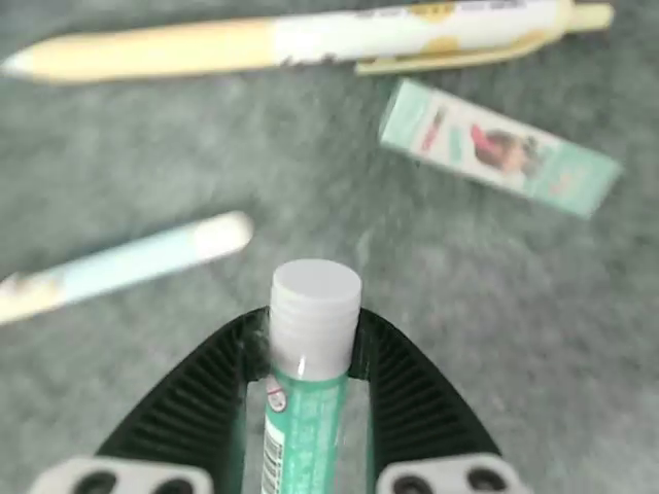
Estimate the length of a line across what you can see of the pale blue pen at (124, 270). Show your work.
Actual span: about 1.2 cm
Endpoints: (117, 246), (129, 284)
Apparent span = sqrt((129 - 117)^2 + (284 - 246)^2) = 40 px
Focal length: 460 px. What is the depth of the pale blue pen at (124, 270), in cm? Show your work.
Distance = focal length * actual span / apparent span = 460 * 1.2 / 40 = 13.8 cm
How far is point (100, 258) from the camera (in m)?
0.142
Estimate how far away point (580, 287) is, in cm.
15.3
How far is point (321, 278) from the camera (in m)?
0.116
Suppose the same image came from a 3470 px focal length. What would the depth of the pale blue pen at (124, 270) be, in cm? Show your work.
Distance = focal length * actual span / apparent span = 3470 * 1.2 / 40 = 104.1 cm
